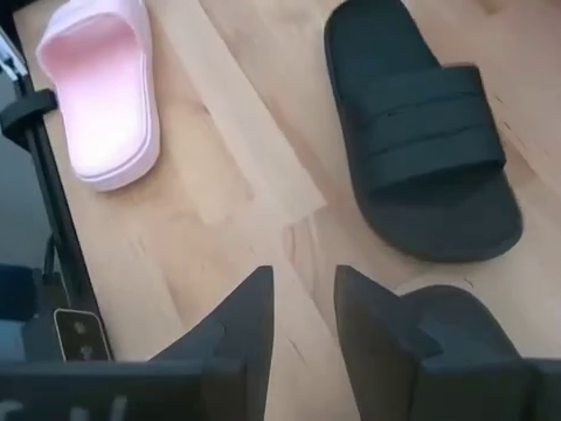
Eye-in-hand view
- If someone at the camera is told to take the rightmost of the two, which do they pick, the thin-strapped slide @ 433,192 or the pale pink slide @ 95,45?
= the thin-strapped slide
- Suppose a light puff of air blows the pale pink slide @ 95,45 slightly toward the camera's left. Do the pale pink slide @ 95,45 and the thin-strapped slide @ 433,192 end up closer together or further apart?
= further apart
